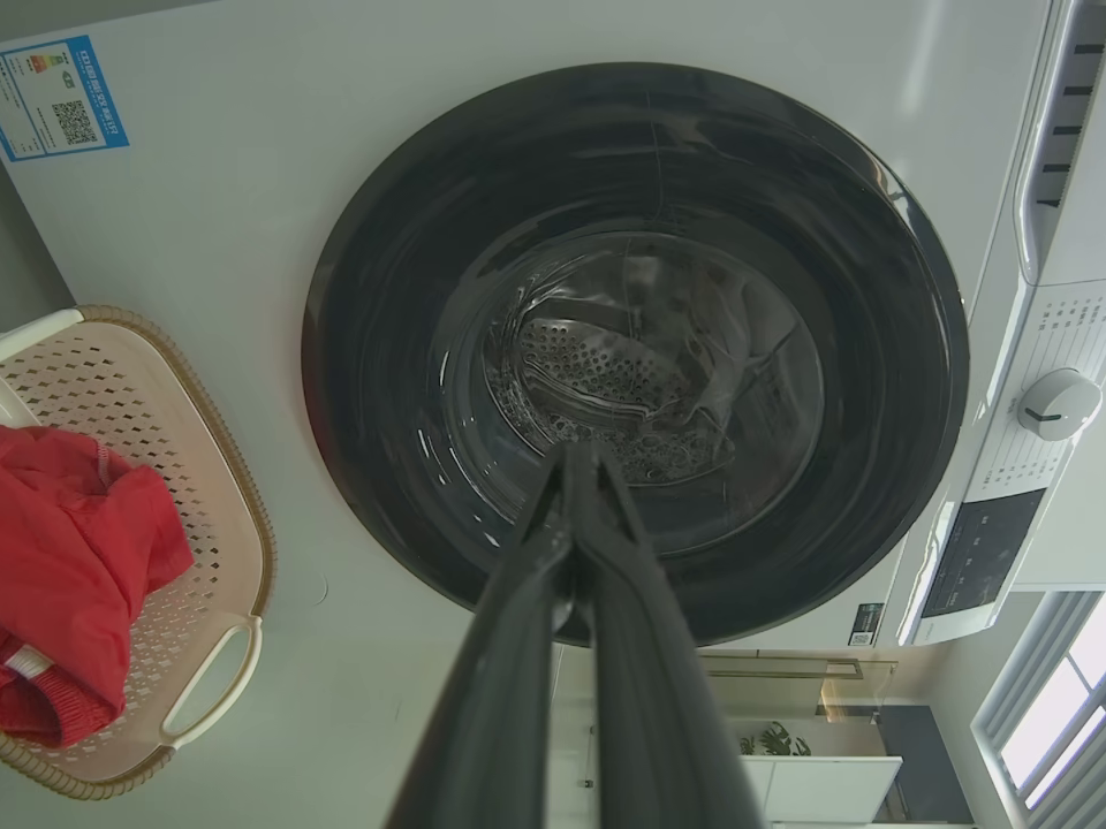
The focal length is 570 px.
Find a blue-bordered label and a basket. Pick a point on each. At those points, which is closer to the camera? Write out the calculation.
Blue-bordered label: pixel (39, 82), depth ≈ 36.0 cm
Basket: pixel (95, 378), depth ≈ 40.1 cm
Comparison: 36.0 < 40.1
Closer to the camera: blue-bordered label
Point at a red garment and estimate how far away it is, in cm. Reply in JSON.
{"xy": [19, 510], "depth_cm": 34.5}
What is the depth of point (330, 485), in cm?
51.7
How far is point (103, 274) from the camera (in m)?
0.426
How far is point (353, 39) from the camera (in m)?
0.340
